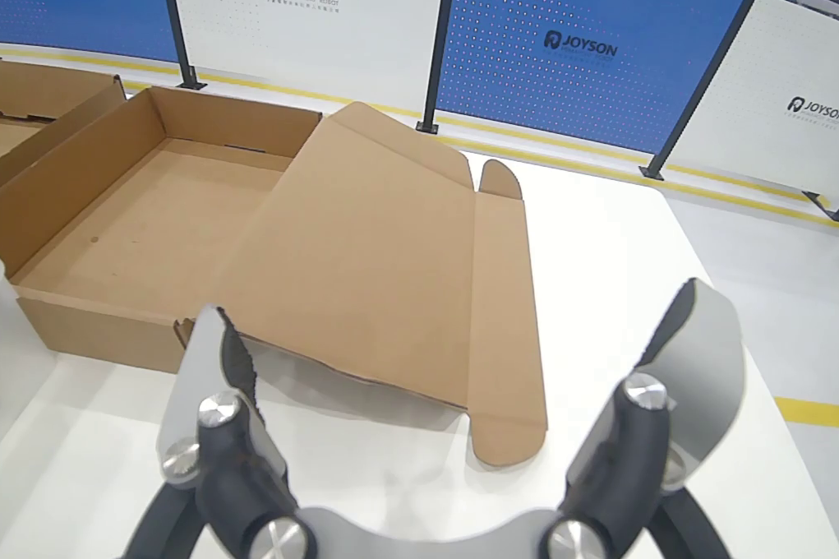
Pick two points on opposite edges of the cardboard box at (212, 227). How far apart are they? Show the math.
Physical span ~ 48.2 cm
Edges: (19, 176), (534, 312)
Span in the image = sqrt((534 - 19)**2 + (312 - 176)**2) = 533 px
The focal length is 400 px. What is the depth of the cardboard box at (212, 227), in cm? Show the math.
Distance = focal length * physical span / span in the image = 400 * 48.2 / 533 = 36.2 cm
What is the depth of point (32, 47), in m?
2.29
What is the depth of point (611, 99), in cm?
224.0
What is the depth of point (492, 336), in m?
0.35
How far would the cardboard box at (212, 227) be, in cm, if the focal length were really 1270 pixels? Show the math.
Distance = focal length * physical span / span in the image = 1270 * 48.2 / 533 = 114.8 cm
